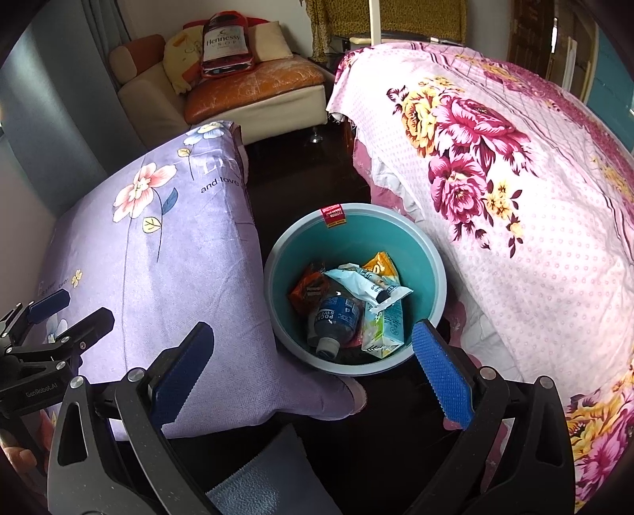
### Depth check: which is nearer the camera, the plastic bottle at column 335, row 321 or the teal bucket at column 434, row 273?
teal bucket

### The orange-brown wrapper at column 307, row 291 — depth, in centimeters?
38.9

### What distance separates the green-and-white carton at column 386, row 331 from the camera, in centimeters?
29.1

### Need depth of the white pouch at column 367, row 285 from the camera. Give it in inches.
12.9

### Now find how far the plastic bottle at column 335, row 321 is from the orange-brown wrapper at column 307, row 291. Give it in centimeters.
7.5

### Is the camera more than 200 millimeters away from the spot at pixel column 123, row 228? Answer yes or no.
yes

